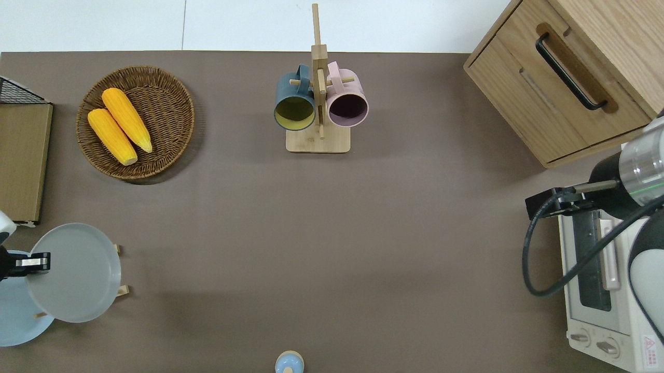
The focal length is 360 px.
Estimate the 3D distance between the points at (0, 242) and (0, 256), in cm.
5.7
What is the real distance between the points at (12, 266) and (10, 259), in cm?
1.1
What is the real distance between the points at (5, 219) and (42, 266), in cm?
12.1
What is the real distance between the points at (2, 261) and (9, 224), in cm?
8.1
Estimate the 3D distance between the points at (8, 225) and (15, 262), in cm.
10.6
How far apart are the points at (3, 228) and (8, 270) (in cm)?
9.8
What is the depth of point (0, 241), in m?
0.455
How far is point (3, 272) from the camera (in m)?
0.498
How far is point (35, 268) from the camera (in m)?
0.548
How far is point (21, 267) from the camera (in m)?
0.526
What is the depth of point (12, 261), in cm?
51.5
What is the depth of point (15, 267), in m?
0.518
